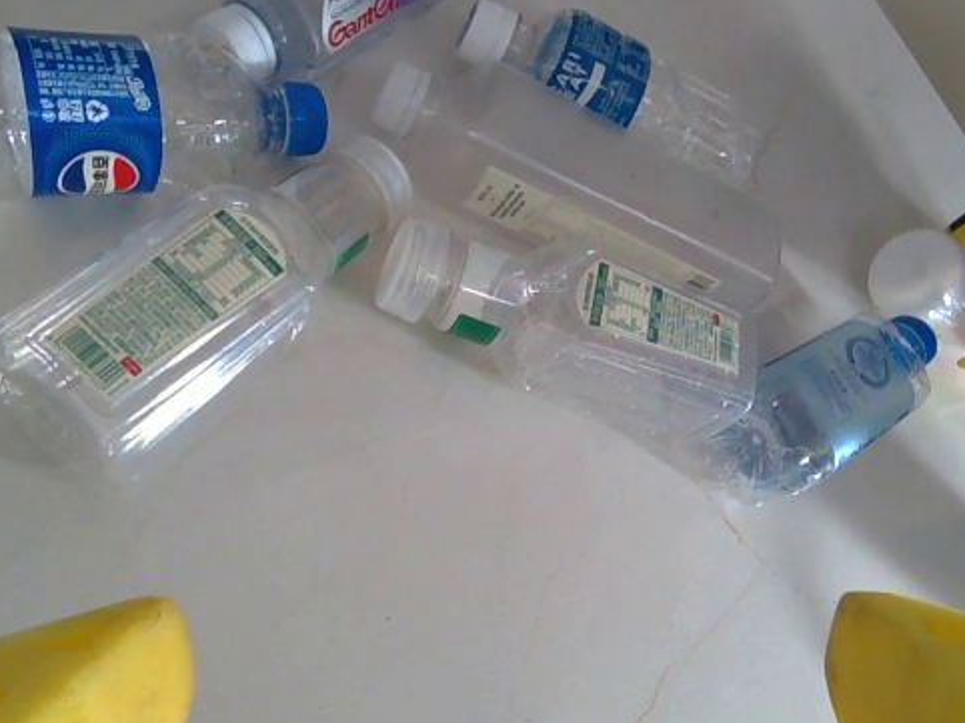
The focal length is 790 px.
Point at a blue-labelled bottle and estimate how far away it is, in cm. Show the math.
Pixel: (851, 383)
Edges: (783, 354), (857, 454)
Span in pixels = sqrt((857 - 783)**2 + (454 - 354)**2) = 124 px
Actual span ~ 5.5 cm
Depth = focal length * actual span / span in pixels = 790 * 5.5 / 124 = 35.0 cm
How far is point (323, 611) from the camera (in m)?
0.283
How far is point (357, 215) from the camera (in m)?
0.306
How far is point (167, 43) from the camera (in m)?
0.285
